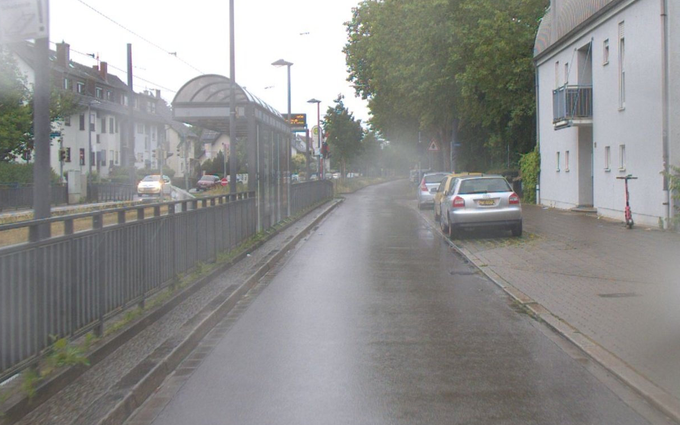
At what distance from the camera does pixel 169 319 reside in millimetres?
8908

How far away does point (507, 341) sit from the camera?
330 inches

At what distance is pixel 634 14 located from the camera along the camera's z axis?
911 inches

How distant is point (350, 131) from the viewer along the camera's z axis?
72879mm

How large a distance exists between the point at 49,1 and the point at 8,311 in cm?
222

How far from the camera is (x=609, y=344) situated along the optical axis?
26.6 feet

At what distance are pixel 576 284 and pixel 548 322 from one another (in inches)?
111

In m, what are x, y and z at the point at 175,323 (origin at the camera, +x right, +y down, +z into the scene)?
(-1.56, 1.00, 8.79)

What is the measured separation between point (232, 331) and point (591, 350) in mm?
3391

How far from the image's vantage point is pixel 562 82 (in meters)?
32.5

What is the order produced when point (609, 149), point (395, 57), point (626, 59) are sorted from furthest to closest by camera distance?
point (395, 57)
point (609, 149)
point (626, 59)

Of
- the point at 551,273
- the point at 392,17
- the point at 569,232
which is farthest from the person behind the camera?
the point at 392,17

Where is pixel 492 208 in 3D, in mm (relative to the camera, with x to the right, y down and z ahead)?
(3519, -84, 20820)

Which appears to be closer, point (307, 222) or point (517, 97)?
point (307, 222)

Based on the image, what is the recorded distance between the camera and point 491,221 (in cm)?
2074

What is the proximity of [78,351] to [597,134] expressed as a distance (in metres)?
23.2

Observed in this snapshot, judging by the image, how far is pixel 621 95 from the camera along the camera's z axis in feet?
80.6

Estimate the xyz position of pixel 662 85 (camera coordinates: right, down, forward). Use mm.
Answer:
(7537, -2821, 20873)

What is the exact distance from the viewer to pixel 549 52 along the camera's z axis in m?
34.1

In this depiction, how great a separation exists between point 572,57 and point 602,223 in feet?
29.4

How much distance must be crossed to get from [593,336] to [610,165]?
18522 millimetres

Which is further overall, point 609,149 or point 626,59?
point 609,149

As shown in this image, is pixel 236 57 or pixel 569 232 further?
pixel 569 232
